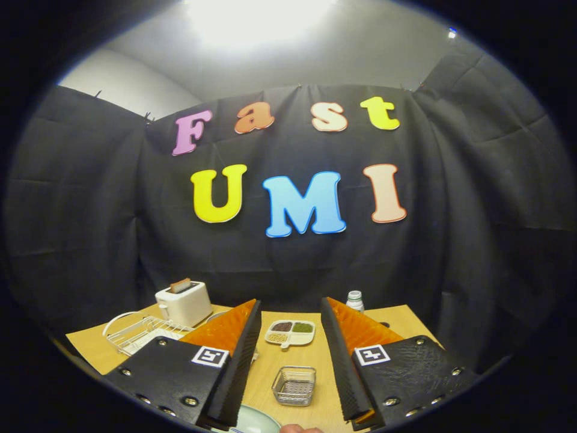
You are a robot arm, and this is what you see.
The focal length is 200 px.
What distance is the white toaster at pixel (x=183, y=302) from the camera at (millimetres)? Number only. 548
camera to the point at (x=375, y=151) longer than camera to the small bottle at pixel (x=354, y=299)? yes
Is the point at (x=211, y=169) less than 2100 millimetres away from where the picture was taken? yes
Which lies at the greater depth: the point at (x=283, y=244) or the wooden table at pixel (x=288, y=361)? point at (x=283, y=244)
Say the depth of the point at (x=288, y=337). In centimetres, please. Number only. 50.2
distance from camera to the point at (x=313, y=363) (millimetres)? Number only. 370
